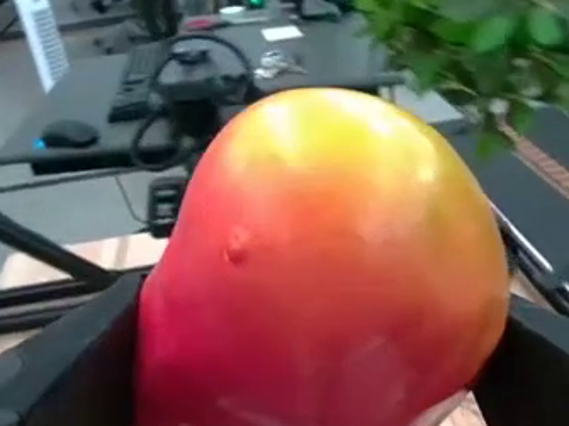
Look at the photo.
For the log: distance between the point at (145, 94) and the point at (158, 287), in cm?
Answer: 109.8 cm
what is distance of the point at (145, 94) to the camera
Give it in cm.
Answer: 112.1 cm
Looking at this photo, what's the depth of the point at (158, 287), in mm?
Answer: 89 mm
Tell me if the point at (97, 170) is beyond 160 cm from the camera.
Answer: no
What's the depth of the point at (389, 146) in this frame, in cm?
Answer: 8.4 cm
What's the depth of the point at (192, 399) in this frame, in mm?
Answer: 85 mm
